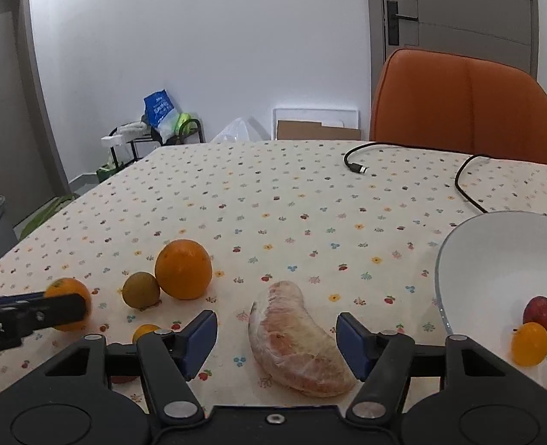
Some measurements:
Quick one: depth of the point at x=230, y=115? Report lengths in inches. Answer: 69.5
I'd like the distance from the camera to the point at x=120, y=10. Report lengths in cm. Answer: 155.7
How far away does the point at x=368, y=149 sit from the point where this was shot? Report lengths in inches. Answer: 17.2
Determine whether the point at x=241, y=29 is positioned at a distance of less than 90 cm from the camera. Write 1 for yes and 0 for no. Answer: 0
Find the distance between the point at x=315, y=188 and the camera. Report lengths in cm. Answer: 34.1
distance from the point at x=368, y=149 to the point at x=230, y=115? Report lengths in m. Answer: 1.474
